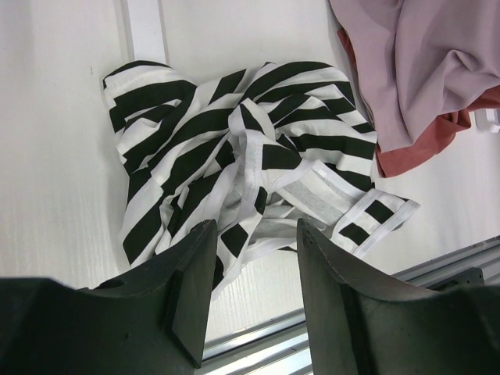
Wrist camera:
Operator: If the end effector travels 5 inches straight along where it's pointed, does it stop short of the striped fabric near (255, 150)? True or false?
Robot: false
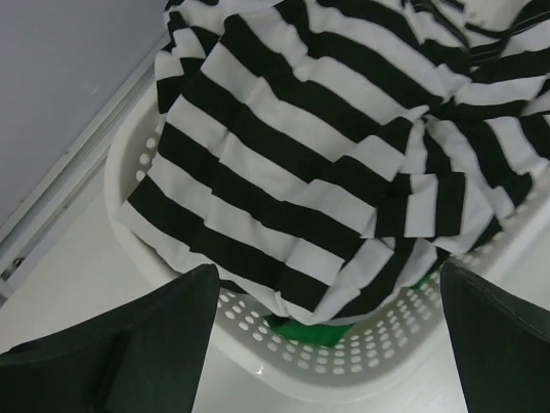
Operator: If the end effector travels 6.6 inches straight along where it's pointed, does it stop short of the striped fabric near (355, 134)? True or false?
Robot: false
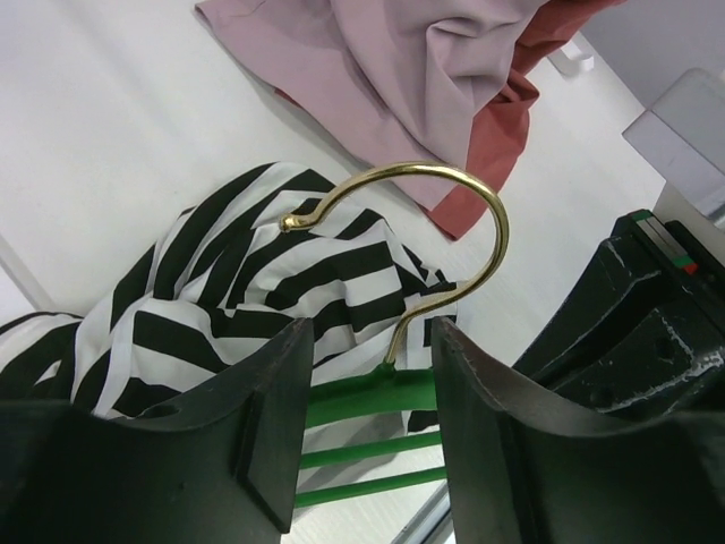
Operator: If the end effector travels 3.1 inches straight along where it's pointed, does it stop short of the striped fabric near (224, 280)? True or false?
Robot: true
